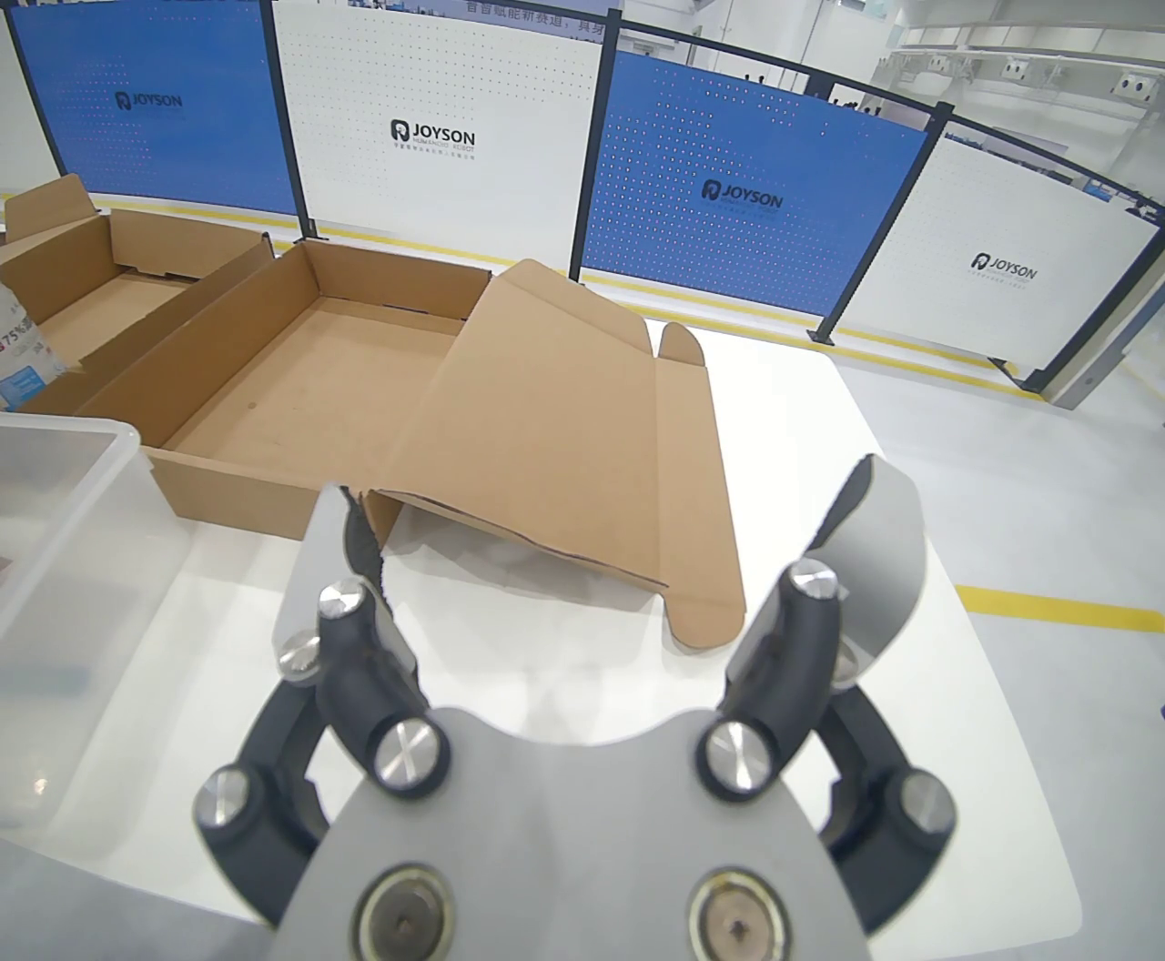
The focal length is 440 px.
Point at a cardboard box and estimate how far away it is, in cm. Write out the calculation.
Location: (535, 421)
Endpoints: (166, 339), (723, 482)
Span in pixels = √((723 - 166)² + (482 - 339)²) = 575 px
Actual span ≈ 48.0 cm
Distance from the camera = focal length · actual span / span in pixels = 440 · 48.0 / 575 = 36.7 cm
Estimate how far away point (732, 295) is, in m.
2.448
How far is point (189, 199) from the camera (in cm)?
227.3
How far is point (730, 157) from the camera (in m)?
1.964
